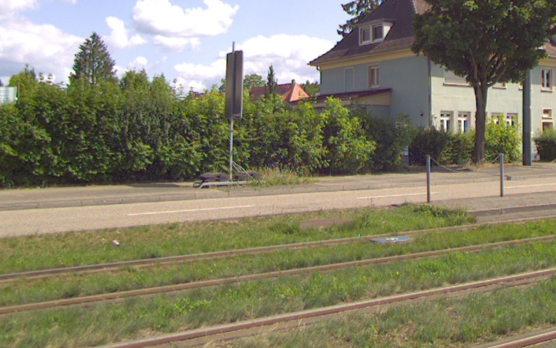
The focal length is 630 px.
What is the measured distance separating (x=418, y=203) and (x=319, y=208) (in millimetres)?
2260

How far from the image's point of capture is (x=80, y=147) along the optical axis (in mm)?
19765

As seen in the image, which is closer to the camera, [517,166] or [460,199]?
[460,199]

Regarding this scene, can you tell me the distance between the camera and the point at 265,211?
10621mm

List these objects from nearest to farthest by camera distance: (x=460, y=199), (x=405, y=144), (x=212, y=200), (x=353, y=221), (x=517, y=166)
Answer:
(x=353, y=221)
(x=460, y=199)
(x=212, y=200)
(x=517, y=166)
(x=405, y=144)

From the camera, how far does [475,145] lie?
27986mm

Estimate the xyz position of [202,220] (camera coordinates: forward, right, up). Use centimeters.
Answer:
(998, -116, -69)

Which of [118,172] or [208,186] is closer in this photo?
[208,186]

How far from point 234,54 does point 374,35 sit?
68.6ft

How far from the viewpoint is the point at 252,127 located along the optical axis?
2224 centimetres

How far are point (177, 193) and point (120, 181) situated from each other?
9.90 ft

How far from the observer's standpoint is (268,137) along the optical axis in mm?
23129

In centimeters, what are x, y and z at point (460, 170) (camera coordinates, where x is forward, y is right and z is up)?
(2310, 673, 11)

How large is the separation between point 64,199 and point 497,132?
81.2ft

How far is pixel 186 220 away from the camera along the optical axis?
9.88m

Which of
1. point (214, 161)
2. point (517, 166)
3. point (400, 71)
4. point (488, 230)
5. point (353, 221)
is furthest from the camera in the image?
point (400, 71)

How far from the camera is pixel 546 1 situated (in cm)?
2622

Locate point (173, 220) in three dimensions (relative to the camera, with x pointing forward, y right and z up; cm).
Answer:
(987, -159, -67)

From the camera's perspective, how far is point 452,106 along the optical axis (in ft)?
118

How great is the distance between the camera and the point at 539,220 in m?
10.3

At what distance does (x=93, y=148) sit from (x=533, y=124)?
25892mm

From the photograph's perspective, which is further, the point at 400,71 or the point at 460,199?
the point at 400,71

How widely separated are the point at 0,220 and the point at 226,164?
9.98 m
